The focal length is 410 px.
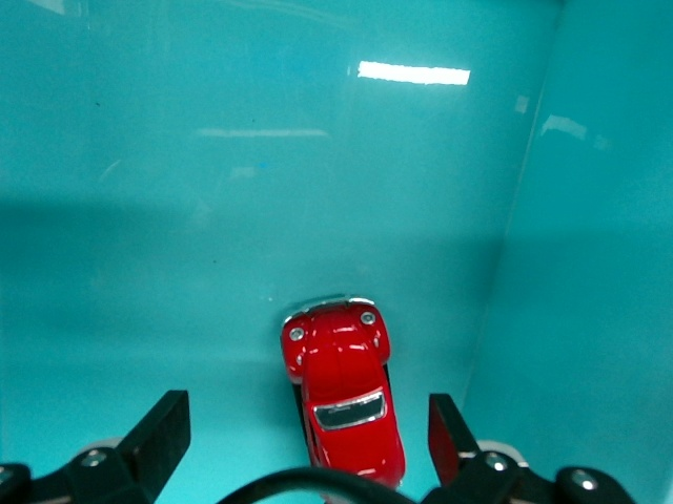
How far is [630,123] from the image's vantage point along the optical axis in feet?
0.513

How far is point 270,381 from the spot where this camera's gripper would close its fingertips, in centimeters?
6.1

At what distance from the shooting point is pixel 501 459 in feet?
0.340

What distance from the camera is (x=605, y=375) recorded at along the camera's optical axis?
161 millimetres

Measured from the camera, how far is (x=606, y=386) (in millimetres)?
160

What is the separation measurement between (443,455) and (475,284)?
0.111 m

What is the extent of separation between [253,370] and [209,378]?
0.023 meters

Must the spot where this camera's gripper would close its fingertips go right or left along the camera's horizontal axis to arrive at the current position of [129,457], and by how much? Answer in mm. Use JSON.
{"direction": "left", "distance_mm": 47}

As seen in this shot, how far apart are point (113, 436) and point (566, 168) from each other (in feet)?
0.856

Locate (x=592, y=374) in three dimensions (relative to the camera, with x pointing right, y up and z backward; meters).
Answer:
(0.104, -0.050, -0.166)

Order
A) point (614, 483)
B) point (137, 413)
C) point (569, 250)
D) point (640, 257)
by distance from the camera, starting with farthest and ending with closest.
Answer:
point (137, 413)
point (569, 250)
point (640, 257)
point (614, 483)

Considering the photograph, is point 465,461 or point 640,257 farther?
point 640,257

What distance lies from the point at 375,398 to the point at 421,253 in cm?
7.5

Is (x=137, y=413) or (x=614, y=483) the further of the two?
(x=137, y=413)

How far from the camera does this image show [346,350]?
193 millimetres

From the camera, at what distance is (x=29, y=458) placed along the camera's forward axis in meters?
0.210

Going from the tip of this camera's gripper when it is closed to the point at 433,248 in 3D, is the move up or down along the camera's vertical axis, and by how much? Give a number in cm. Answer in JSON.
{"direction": "up", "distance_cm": 6.3}

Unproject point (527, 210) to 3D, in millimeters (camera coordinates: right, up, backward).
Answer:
(94, 22, -203)

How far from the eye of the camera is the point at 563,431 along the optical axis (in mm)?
178

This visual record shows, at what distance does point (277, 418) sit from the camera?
8.88 inches

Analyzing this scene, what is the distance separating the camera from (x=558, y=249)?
186mm

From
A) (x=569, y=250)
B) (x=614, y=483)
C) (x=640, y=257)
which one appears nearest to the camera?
(x=614, y=483)

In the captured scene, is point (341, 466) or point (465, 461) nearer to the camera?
point (465, 461)

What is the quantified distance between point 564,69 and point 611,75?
2.6cm

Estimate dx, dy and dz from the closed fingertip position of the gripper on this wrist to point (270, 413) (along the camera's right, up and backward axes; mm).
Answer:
(-27, -28, -60)

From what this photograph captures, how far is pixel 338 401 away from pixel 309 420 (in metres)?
0.017

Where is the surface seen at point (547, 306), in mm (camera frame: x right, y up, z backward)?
(98, -25, -190)
